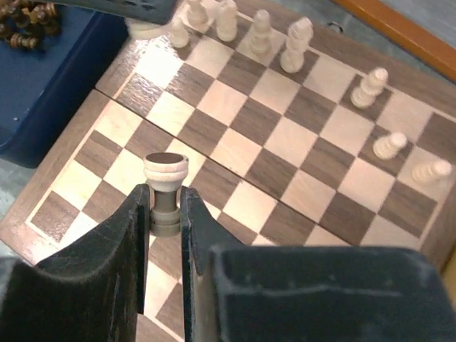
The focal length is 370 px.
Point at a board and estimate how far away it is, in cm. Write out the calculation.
Location: (204, 101)
Edges: (85, 102), (442, 265)
Apparent size = √((442 - 85)² + (265 - 102)²) = 392 px
Physical size ≈ 28.9 cm
Distance = focal length · physical size / apparent size = 370 · 28.9 / 392 = 27.3 cm
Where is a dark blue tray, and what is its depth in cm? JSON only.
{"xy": [3, 94], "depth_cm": 35.4}
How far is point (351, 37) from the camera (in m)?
0.322
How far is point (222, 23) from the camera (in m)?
0.289
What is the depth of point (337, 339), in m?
0.030
